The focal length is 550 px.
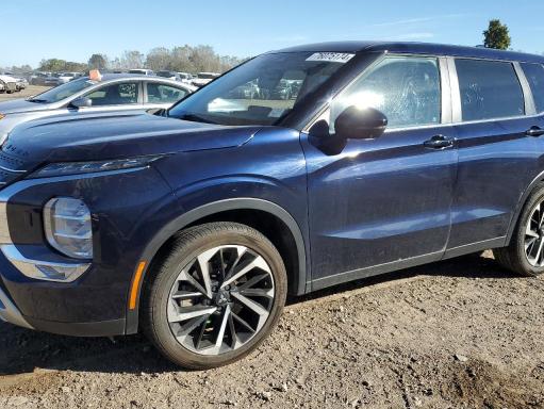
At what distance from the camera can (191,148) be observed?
2.97m

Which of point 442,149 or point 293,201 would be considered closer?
point 293,201

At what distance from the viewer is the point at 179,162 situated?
289cm

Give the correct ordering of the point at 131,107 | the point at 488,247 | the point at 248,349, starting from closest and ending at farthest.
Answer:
the point at 248,349 < the point at 488,247 < the point at 131,107

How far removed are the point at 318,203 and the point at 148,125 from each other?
116cm

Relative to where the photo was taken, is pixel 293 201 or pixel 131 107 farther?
pixel 131 107

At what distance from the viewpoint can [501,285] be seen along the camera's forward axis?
450cm

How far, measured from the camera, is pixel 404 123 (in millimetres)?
3685

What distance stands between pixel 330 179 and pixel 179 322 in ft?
3.94

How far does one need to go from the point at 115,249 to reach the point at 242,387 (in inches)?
39.8

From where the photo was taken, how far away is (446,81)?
395cm

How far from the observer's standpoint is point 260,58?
4.43 metres

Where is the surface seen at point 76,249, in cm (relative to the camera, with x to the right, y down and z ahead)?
(-96, 22, 272)

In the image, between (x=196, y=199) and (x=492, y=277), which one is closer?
(x=196, y=199)

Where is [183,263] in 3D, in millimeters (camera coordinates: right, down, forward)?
(-464, 310, 2892)

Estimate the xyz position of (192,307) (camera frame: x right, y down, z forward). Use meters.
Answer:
(-0.43, 0.56, 2.99)

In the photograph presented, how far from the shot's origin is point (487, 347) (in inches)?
135

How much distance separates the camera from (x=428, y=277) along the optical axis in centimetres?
464

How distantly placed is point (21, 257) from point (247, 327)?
126cm

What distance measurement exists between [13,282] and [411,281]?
9.89ft

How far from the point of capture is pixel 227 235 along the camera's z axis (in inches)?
118

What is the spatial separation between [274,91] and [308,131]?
64 cm

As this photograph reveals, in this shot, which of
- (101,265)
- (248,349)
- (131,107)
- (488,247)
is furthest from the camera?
(131,107)
